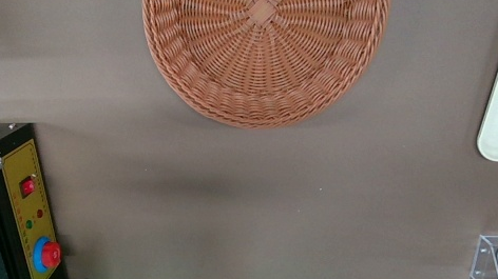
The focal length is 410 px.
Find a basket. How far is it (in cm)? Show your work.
Pixel: (266, 26)
Edge pixels: (145, 31), (384, 31)
Size in the image = 384 - 145 = 239 px
Actual size ≈ 29.1 cm
Distance = focal length · actual size / size in the image = 410 · 29.1 / 239 = 49.9 cm
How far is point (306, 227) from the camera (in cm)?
66.2
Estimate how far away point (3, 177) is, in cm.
55.0
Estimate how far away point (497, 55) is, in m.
0.53
